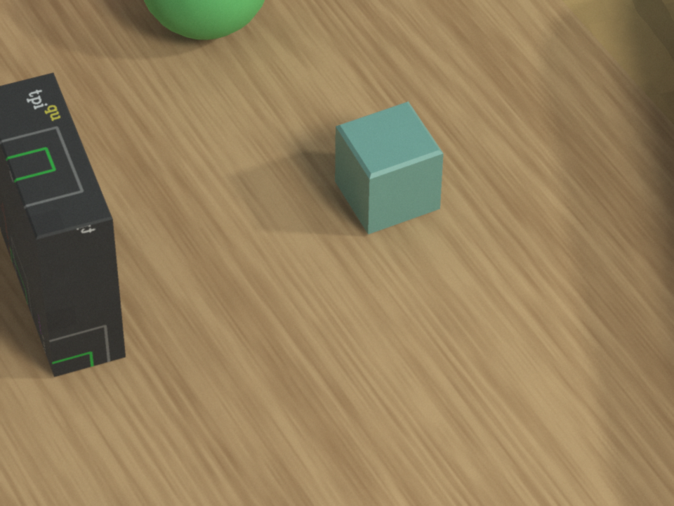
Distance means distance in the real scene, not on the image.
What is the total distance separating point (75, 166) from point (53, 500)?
0.12m

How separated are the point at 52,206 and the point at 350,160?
142 millimetres

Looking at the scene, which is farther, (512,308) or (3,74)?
(3,74)

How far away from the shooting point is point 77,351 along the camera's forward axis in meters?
0.96

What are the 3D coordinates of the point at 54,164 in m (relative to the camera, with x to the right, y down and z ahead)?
(-0.104, -0.033, 0.929)

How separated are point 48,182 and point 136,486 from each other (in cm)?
11.8

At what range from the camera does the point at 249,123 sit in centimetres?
105.7

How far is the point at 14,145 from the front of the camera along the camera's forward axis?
936 millimetres

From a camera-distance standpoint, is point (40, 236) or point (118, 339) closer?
point (40, 236)

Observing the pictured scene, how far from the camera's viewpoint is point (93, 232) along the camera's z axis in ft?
3.00

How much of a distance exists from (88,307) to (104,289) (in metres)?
0.01

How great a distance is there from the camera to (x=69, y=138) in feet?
3.08

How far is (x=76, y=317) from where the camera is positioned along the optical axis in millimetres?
948

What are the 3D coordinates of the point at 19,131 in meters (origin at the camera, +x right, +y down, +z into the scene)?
(-0.119, -0.045, 0.940)

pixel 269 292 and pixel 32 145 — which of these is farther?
pixel 269 292

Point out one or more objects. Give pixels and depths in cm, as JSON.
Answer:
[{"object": "box", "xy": [57, 228], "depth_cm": 90.9}]

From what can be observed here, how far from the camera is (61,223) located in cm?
91.1

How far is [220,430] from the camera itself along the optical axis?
0.95m
